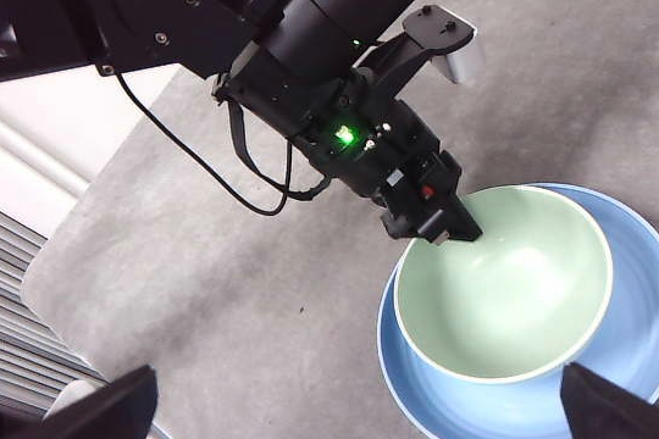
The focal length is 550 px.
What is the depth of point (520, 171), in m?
0.445
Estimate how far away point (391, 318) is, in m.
0.411
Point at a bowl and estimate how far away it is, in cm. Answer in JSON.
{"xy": [502, 282], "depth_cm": 39.8}
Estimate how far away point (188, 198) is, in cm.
66.0
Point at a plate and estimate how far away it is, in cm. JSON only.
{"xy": [642, 361], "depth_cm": 32.6}
